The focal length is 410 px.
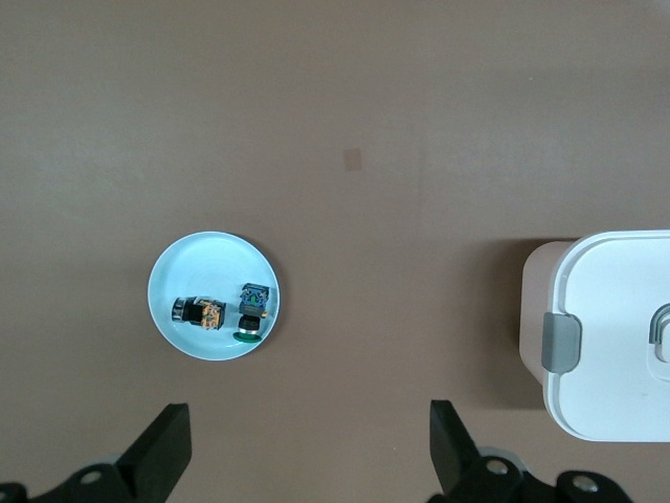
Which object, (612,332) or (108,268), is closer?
(612,332)

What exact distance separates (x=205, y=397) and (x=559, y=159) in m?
0.62

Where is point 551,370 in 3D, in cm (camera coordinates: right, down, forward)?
(22.9, 12.3, 43.4)

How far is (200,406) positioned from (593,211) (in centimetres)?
64.1

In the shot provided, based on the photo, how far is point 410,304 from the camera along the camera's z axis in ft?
1.94

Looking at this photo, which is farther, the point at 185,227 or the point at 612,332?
the point at 185,227

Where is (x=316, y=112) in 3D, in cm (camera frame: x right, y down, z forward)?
(-3.0, -19.8, 56.0)

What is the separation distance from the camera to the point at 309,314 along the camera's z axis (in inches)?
23.33

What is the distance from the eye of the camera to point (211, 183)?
0.57 meters

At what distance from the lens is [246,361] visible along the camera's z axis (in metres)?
0.60

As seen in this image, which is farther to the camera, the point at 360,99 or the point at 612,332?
the point at 360,99

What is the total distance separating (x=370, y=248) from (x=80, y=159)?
0.43 m

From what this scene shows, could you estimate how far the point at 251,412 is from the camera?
2.001ft

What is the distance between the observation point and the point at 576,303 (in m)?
0.43

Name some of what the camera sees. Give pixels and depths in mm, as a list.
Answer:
- blue-green-black component [252, 306]: 560 mm

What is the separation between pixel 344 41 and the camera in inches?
21.62

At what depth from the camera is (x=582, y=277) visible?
0.42 m

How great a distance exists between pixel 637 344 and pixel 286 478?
0.51 metres
